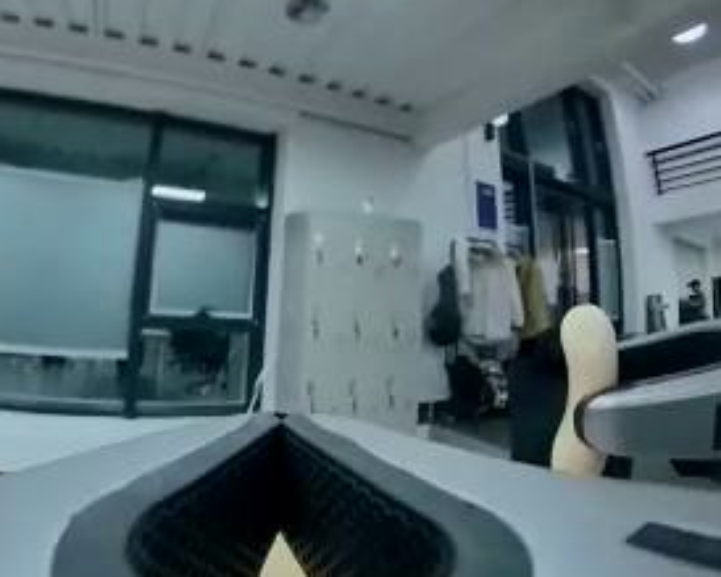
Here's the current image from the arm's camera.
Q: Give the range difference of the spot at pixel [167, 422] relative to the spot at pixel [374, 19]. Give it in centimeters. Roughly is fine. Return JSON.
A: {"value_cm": 47}
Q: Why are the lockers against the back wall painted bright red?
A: They're not red; they look pale grey or white.
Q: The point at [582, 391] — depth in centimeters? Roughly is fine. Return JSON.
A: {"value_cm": 17}
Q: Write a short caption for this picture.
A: A gripper's-eye view of a bright indoor room
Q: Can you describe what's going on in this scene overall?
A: This is a low, wide view of an indoor room with white walls, seen from a gripper whose dark, textured fingers fill the bottom of the frame. Behind it are a pale locker cabinet, clothes hanging on a rack and large dark-framed windows. On the right, a smooth cream-coloured rounded object stands beside a grey and black piece of equipment.
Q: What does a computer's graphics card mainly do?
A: It renders images for the display.
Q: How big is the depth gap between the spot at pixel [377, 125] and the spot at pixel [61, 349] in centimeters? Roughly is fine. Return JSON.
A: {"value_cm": 89}
